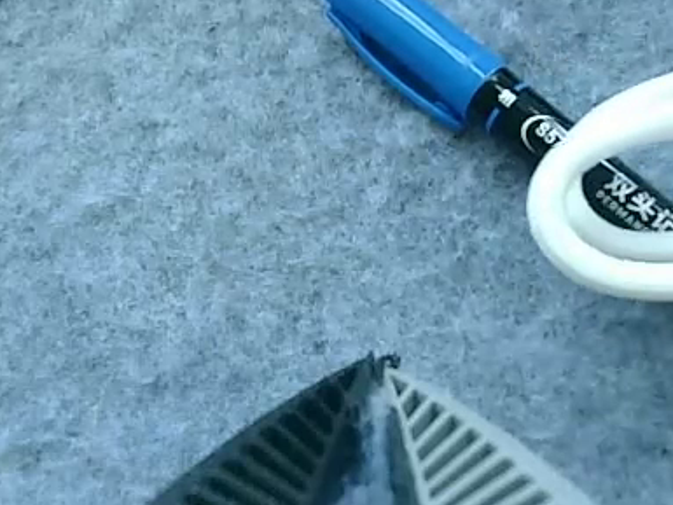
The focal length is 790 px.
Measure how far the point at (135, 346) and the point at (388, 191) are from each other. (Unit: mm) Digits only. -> 59
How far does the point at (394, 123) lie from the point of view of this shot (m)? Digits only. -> 0.150
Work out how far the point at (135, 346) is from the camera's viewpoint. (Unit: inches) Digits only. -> 6.3
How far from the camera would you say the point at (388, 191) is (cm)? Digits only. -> 14.8
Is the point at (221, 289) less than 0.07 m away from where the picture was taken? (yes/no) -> no
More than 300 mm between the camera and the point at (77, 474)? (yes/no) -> no
